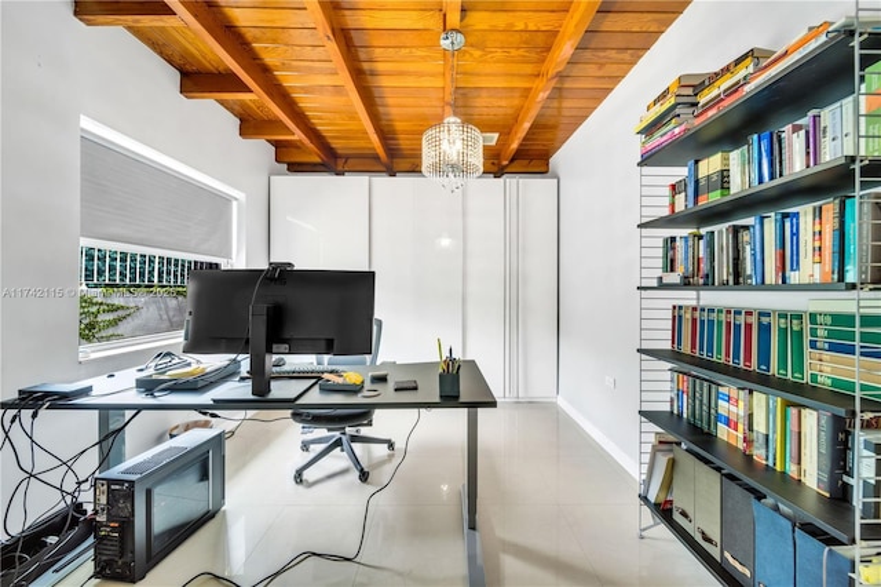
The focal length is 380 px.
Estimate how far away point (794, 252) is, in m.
1.20
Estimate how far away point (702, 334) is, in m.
1.69
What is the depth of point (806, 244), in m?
1.15
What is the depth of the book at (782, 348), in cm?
130.9
